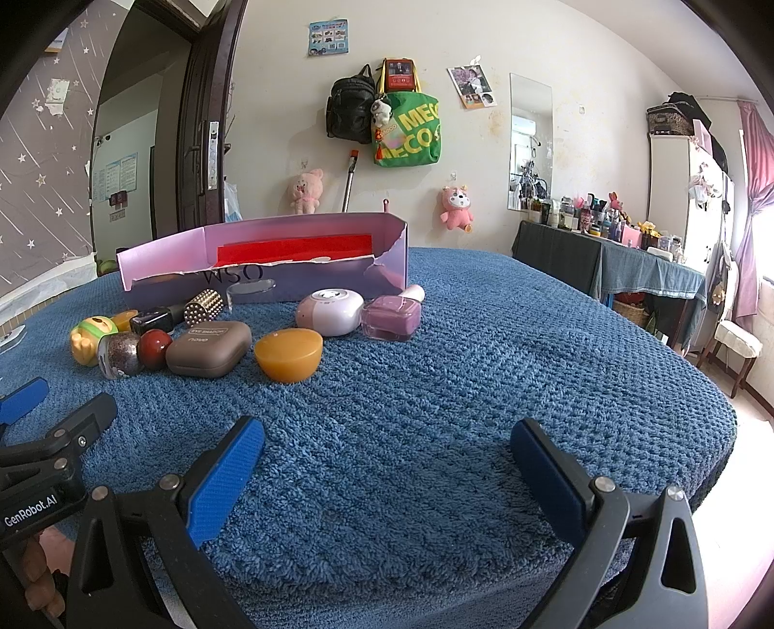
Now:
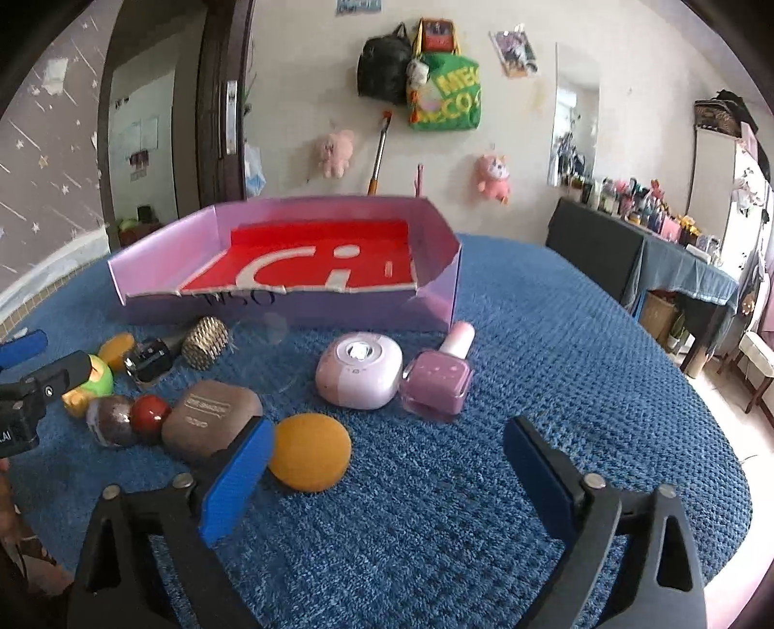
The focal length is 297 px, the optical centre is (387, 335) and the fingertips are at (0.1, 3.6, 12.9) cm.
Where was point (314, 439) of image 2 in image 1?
[292, 338]
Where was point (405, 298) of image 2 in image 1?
[365, 267]
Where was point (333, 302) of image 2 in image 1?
[309, 273]
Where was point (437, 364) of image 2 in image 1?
[391, 300]
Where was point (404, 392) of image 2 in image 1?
[365, 322]
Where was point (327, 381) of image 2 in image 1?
[304, 311]
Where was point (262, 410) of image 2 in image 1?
[251, 338]
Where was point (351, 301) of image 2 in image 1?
[323, 270]
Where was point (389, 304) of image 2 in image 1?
[353, 274]
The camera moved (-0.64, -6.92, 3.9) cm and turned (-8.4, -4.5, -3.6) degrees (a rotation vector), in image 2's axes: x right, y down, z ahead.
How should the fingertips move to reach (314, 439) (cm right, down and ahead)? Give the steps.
Same point in image 1: (292, 338)
Lens distortion: small
With the camera's turn undone = (292, 338) rotated by (8.4, 4.5, 3.6) degrees = (318, 289)
Parallax in y = 289 - 439 = -150 px
Pixels from centre = 289 - 335 = -46 px
Depth = (focal length * move down - pixels from centre * move ahead) / parallax = (297 * (-6.92) - (-46) * 3.9) / (-150) = (-2055.24 - (-179.4)) / (-150) = -1875.84 / (-150) = 12.5 cm
Right of the camera ~ -3.3 cm
Down from the camera ~ 4.7 cm
From the fingertips = (right, down, depth) - fingertips = (-3.3, 4.7, 12.5) - (0.1, 3.6, 12.9) = (-3.4, 1.1, -0.4) cm
Between the fingers? maybe
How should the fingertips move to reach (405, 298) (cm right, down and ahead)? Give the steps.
Same point in image 1: (365, 267)
Lens distortion: small
With the camera's turn undone = (365, 267) rotated by (8.4, 4.5, 3.6) degrees = (394, 219)
Parallax in y = 219 - 298 = -79 px
Pixels from centre = 219 - 335 = -116 px
Depth = (focal length * move down - pixels from centre * move ahead) / parallax = (297 * (-6.92) - (-116) * 3.9) / (-79) = (-2055.24 - (-452.4)) / (-79) = -1602.84 / (-79) = 20.3 cm
Right of the camera = (x - centre x) * depth / focal length = (405 - 387) * 20.3 / 297 = 1.2 cm
Down from the camera = (y - centre y) * depth / focal length = (298 - 335) * 20.3 / 297 = -2.5 cm
From the fingertips = (right, down, depth) - fingertips = (1.2, -2.5, 20.3) - (0.1, 3.6, 12.9) = (1.1, -6.1, 7.4) cm
Between the fingers? no
